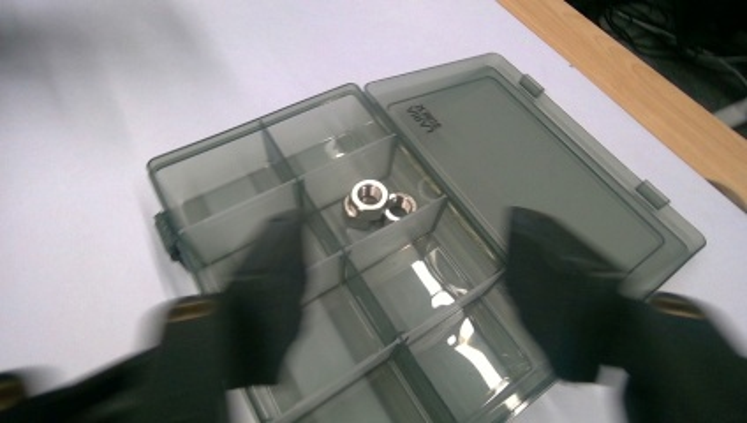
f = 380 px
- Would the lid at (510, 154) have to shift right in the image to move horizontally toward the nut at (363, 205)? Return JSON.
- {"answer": "no"}
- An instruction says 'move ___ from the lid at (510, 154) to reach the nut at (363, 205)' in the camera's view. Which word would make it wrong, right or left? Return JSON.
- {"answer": "right"}
